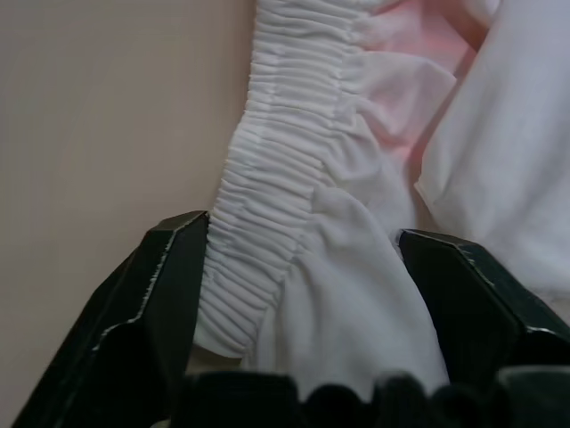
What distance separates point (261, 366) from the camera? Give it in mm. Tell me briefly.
In this image, the depth of point (261, 366) is roughly 82 mm.
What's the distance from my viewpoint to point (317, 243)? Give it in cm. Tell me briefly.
Looking through the camera, point (317, 243) is about 9.0 cm away.
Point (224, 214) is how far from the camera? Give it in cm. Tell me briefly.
Point (224, 214) sits 9.2 cm from the camera.
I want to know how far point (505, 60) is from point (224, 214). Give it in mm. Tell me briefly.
Measured in 3D, the distance from point (505, 60) to point (224, 214) is 90 mm.
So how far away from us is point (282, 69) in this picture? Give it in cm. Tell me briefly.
The z-distance from the camera to point (282, 69) is 9.5 cm.
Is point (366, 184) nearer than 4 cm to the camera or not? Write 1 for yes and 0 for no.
0
